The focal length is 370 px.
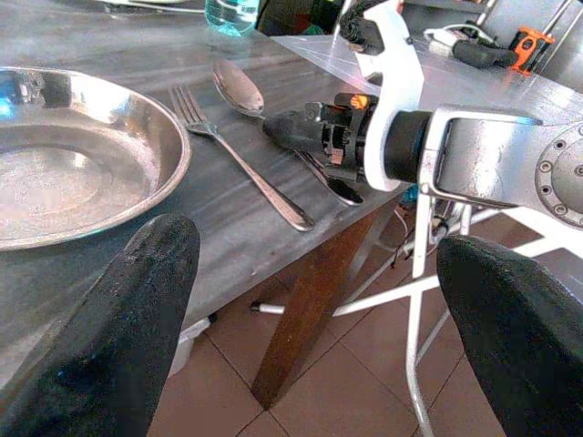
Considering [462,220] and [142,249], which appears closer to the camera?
[142,249]

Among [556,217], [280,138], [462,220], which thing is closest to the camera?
[556,217]

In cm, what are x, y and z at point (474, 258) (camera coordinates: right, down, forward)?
(4.2, 0.9, 8.4)

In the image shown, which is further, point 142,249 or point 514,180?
point 514,180

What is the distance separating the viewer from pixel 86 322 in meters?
0.059

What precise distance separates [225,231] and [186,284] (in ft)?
0.416

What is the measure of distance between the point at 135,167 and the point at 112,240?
6.2 centimetres

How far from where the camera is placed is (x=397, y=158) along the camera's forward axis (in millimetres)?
224

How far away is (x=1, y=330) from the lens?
0.147 m

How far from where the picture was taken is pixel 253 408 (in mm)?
832

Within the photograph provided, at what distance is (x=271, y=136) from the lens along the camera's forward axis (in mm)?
299

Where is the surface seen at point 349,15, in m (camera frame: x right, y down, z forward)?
(0.034, -0.121, 0.219)

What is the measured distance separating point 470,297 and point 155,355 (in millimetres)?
70

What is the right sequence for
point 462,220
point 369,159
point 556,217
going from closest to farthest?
1. point 556,217
2. point 369,159
3. point 462,220

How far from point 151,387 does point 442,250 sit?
7.8 centimetres

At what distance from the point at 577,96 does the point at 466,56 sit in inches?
10.56

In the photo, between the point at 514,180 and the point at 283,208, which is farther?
the point at 283,208

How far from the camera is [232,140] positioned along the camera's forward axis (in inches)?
11.47

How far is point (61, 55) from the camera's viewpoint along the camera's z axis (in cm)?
32.8

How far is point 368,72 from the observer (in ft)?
0.776

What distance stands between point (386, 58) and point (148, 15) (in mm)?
380

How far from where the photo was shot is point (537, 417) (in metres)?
0.063

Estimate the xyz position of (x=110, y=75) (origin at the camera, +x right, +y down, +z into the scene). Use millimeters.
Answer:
(-161, -127, 323)
